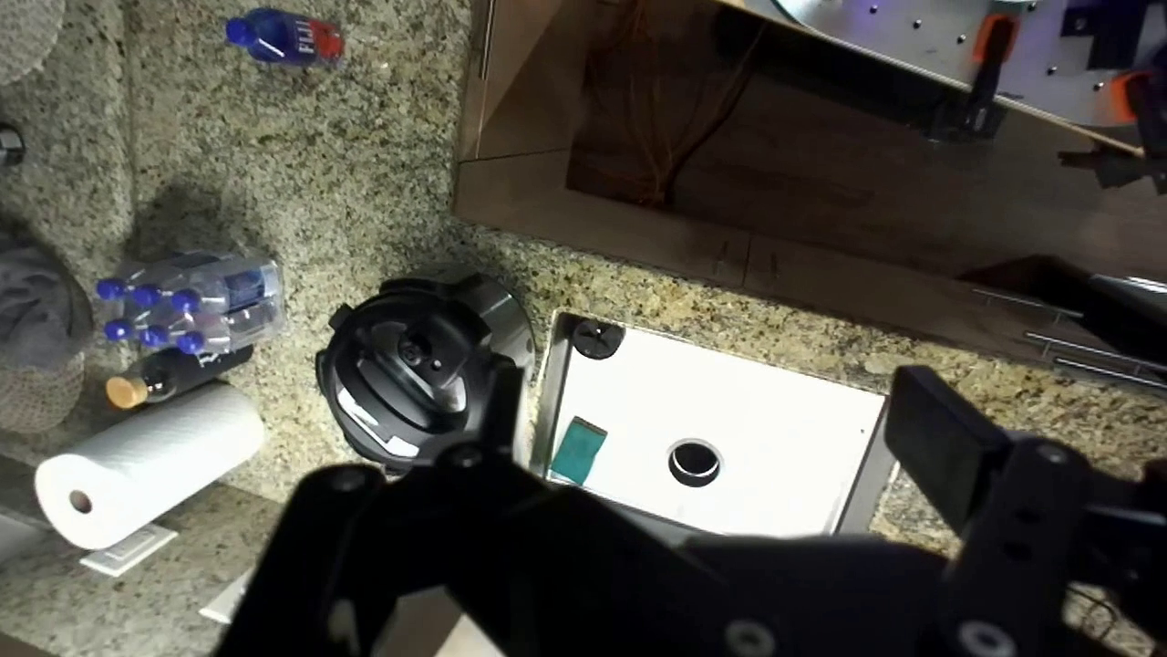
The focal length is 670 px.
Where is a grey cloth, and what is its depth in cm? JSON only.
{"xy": [46, 316], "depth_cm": 103.9}
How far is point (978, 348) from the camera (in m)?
0.895
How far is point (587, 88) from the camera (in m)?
1.708
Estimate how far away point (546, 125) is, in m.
1.483
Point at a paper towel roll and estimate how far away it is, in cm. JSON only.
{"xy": [119, 480], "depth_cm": 96.6}
